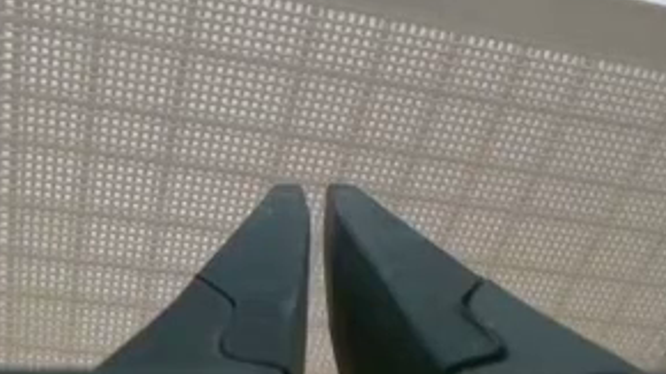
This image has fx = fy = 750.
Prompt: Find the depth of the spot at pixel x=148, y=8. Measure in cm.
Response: 24.0 cm, roughly.

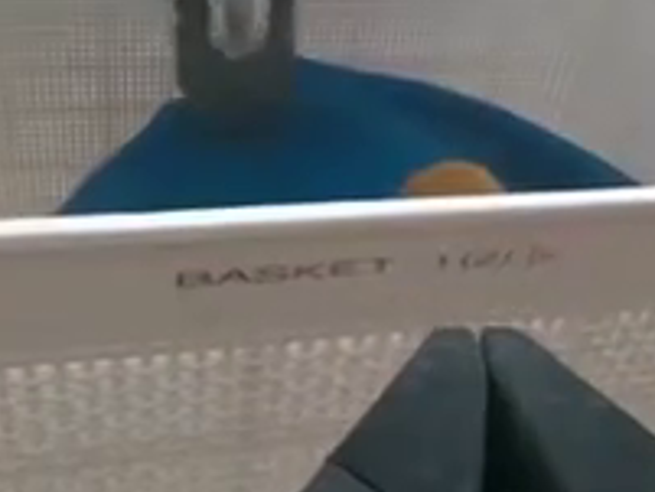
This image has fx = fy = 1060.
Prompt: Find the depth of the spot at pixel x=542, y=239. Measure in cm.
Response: 14.9 cm, roughly.

